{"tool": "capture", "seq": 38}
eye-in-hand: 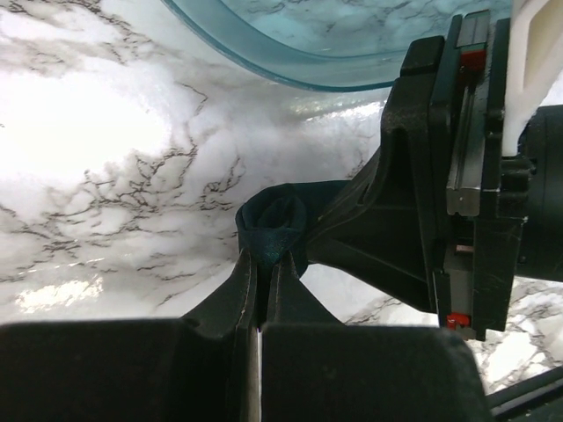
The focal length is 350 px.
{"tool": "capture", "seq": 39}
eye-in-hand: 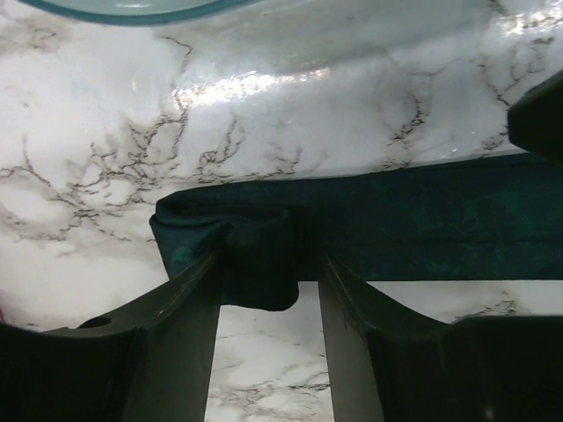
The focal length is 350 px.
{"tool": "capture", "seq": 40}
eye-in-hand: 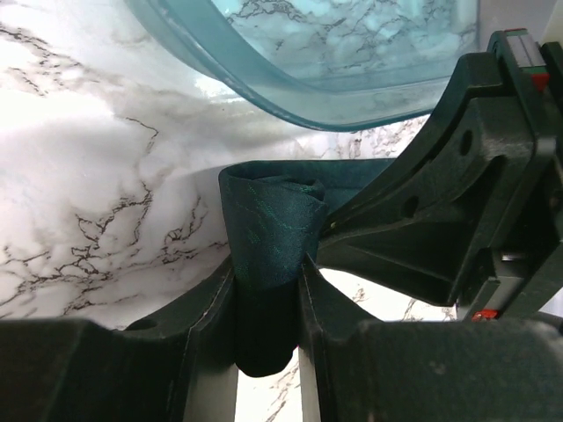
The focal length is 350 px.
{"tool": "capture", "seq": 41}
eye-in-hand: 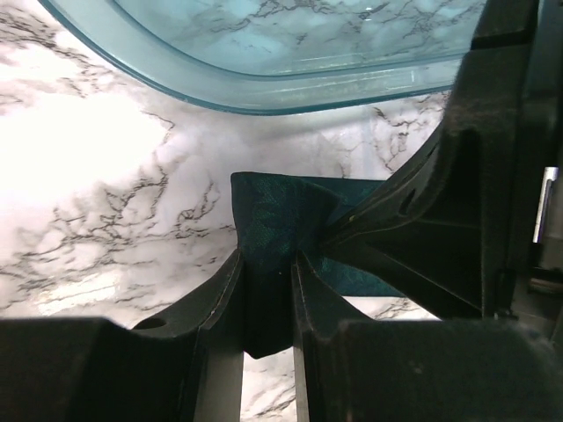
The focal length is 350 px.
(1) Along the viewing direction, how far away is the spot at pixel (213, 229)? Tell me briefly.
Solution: 19.0 cm or so.
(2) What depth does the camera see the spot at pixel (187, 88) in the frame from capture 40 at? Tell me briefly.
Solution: I'd say 15.5 cm.
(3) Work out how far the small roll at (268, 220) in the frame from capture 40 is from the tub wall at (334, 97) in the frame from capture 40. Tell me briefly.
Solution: That's roughly 4.4 cm.
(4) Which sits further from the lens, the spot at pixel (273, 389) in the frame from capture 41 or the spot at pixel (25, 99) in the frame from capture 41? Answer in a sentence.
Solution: The spot at pixel (273, 389) in the frame from capture 41 is the farther one.
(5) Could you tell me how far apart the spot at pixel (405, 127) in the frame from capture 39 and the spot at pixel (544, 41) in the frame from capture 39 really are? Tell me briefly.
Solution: ~5.6 cm
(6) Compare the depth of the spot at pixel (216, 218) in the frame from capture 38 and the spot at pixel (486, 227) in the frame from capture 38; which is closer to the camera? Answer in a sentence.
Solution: The spot at pixel (486, 227) in the frame from capture 38 sits closer.
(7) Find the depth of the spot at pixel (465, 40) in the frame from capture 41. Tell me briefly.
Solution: 21.9 cm.
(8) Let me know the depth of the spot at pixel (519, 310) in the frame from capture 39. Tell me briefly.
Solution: Roughly 16.0 cm from the viewpoint.
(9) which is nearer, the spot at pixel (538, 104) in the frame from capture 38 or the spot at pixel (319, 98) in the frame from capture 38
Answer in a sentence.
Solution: The spot at pixel (538, 104) in the frame from capture 38 is closer.
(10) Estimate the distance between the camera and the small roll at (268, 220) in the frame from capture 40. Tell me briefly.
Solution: Around 10.7 cm.
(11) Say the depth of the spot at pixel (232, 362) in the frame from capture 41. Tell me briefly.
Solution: Roughly 10.8 cm.
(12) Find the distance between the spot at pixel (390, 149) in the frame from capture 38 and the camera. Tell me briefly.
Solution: Roughly 9.5 cm from the viewpoint.
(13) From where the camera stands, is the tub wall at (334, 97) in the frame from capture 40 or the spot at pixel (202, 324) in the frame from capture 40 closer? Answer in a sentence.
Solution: Pretty sure it's the spot at pixel (202, 324) in the frame from capture 40.
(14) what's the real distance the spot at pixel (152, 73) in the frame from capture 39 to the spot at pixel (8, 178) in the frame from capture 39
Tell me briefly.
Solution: Approximately 10.6 cm.
